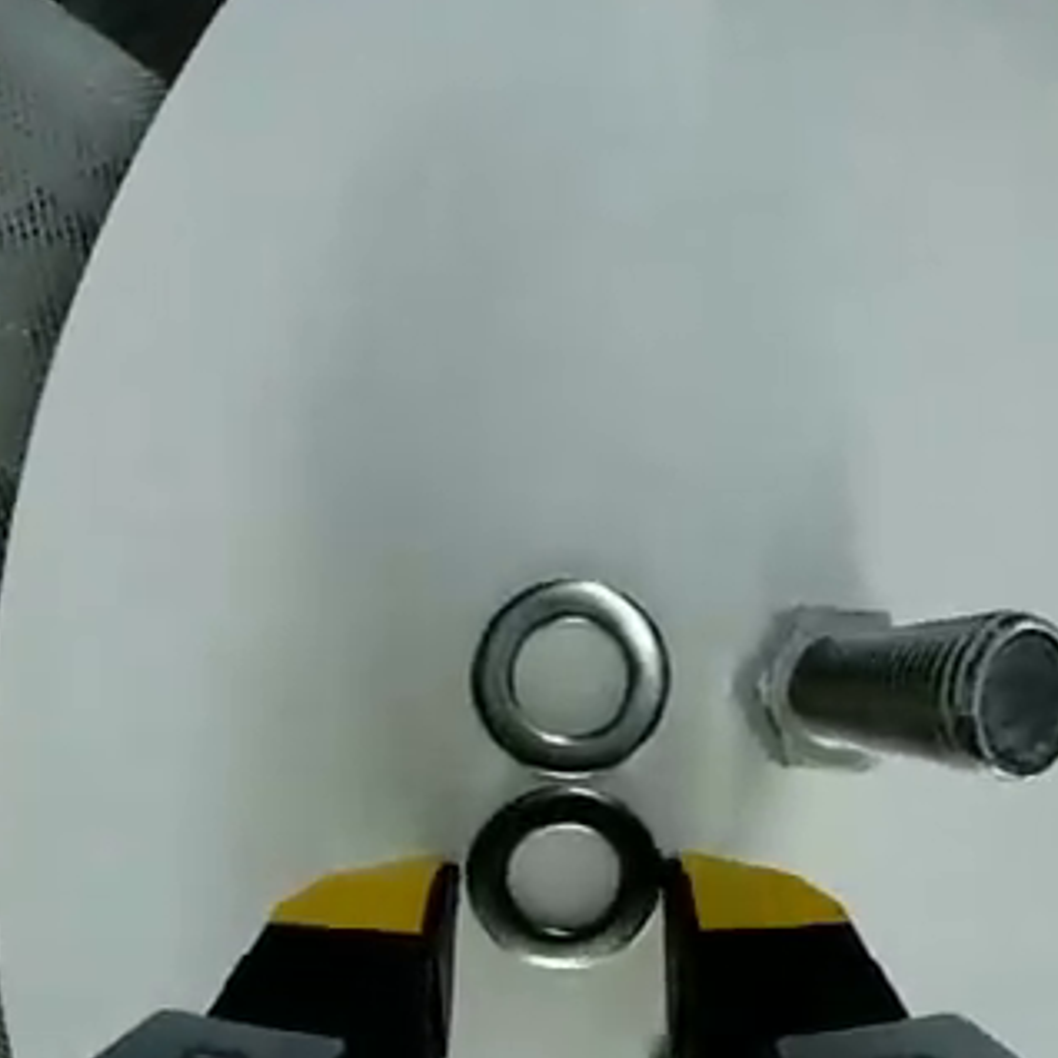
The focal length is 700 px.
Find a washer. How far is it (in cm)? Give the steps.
Position in the image: (573, 597)
Endpoints: (474, 677), (667, 677)
Apparent size = 667 - 474 = 193 px
Actual size: about 3.8 cm
Distance = focal length * actual size / apparent size = 700 * 3.8 / 193 = 13.8 cm
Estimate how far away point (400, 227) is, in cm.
15.1
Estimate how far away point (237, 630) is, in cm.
13.8
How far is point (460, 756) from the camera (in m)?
0.133
